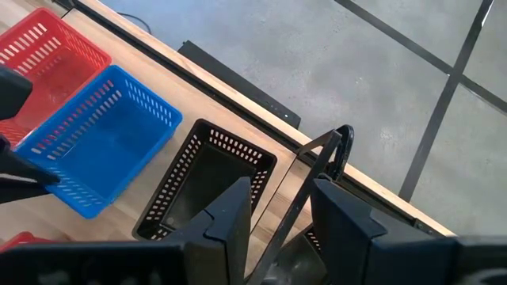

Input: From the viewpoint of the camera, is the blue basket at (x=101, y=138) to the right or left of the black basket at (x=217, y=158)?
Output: Left.
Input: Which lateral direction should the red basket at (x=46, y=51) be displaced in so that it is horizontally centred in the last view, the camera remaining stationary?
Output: Right.
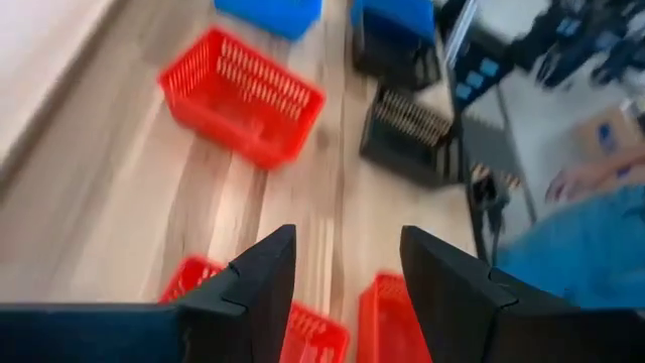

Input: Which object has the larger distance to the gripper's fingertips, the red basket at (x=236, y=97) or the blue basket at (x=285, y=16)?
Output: The blue basket.
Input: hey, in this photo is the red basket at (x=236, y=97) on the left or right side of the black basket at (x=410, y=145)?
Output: Left.
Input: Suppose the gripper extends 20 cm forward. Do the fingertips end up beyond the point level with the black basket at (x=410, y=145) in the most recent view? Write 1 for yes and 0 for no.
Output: 0
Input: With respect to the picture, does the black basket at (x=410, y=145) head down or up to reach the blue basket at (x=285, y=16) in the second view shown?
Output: Up.
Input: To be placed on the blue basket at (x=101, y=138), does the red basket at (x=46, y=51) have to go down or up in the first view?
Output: Down.
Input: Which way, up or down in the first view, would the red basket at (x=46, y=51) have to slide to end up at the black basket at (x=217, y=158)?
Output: Down.
